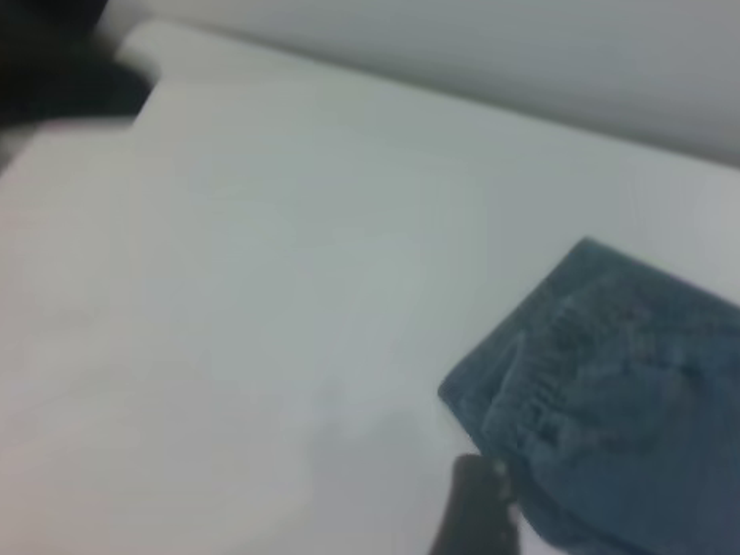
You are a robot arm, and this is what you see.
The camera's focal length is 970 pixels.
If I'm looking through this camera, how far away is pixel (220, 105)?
Pixel (220, 105) sits about 43.2 inches away.
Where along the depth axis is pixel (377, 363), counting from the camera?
I'd say 32.4 inches.
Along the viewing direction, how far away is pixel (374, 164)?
About 37.8 inches.
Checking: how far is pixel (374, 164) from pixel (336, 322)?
Straight line: 7.2 inches.
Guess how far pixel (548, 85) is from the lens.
I'd estimate 36.7 inches.
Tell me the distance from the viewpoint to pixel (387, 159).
Estimated at 37.7 inches.
